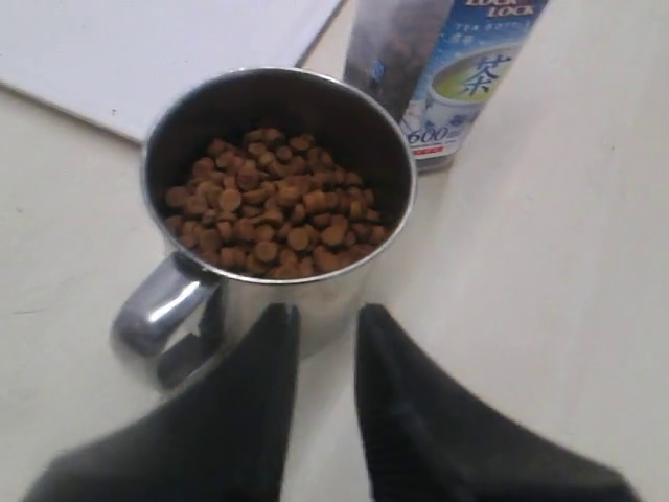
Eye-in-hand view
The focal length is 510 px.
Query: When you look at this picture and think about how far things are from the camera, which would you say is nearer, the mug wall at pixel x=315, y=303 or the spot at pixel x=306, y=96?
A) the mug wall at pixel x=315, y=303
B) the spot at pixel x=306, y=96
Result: A
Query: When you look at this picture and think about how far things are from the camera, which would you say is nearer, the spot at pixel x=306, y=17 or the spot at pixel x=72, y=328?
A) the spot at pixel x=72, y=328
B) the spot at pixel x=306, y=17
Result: A
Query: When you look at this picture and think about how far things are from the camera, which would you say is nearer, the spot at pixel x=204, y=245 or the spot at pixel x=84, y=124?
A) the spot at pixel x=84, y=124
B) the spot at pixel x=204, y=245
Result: B
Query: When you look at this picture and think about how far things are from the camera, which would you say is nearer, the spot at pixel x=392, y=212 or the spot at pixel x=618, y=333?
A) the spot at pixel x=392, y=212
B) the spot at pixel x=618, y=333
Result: A
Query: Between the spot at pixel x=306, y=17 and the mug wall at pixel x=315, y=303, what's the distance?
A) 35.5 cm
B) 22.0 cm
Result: B
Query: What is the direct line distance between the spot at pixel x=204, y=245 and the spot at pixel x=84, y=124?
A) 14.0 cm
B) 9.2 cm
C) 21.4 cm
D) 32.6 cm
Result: A
